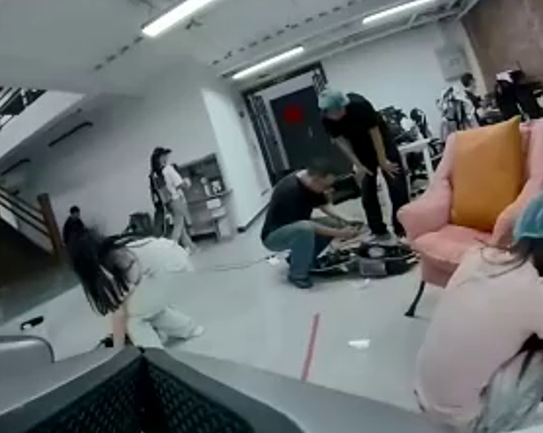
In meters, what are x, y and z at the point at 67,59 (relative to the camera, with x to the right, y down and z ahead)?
(-2.170, -1.858, 2.536)

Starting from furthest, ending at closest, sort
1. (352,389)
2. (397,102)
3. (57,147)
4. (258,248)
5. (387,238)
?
(397,102)
(57,147)
(258,248)
(387,238)
(352,389)

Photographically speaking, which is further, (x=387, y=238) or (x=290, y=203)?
(x=387, y=238)

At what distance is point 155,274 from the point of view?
4.879 feet

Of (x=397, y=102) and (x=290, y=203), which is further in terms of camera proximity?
(x=397, y=102)

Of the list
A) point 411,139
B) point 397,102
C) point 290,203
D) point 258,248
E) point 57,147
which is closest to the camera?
point 290,203

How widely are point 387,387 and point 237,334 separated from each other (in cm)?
93.7

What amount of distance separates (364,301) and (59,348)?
7.337ft

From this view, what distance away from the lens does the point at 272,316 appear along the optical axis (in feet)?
6.575

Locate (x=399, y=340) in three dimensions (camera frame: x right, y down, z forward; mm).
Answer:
(665, 600, 1511)

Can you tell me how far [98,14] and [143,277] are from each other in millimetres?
2522

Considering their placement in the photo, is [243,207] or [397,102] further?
[397,102]

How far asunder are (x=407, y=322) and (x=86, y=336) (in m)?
2.226

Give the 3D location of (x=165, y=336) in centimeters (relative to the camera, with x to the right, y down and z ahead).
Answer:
(-65.0, 80.9, 180.4)

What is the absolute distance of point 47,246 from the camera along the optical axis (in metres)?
4.066

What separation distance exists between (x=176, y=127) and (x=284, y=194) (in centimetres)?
274.4

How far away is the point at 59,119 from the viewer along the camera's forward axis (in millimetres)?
3916

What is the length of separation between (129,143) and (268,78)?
3038 millimetres

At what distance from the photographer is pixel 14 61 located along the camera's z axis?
195.8 centimetres

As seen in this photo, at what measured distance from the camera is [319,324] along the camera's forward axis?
1.807 meters

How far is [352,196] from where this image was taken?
3.217 metres

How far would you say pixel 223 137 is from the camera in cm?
453.3

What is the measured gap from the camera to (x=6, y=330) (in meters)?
1.621
